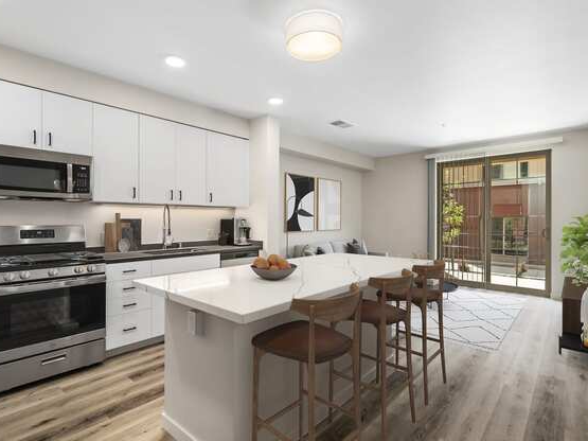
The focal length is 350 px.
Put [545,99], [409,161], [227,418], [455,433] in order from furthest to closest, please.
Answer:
1. [409,161]
2. [545,99]
3. [455,433]
4. [227,418]

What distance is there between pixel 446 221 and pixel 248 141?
13.9 ft

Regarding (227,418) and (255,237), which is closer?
(227,418)

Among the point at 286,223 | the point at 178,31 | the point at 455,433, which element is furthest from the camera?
the point at 286,223

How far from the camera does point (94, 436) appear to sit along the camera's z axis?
203 centimetres

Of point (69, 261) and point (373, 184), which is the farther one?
point (373, 184)

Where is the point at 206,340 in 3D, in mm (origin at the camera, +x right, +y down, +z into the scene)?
(-472, 643, 1834)

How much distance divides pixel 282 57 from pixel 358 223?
17.3 feet

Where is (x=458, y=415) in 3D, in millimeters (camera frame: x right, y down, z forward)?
(1091, 1296, 2352)

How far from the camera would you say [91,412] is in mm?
2257

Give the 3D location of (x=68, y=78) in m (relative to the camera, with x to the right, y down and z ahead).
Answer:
(-2.03, -1.27, 3.04)

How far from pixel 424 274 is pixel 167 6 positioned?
252cm

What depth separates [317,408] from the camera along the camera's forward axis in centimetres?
217

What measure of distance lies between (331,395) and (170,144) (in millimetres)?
2998

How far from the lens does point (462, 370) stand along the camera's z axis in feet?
9.97

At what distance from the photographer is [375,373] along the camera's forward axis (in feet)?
9.15

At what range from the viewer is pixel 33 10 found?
7.46 feet

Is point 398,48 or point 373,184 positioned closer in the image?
point 398,48

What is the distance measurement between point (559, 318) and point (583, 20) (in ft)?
12.0

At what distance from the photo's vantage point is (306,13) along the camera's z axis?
2259mm

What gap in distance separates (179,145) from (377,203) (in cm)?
490

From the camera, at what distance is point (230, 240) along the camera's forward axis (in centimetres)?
459

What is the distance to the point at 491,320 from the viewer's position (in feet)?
14.6
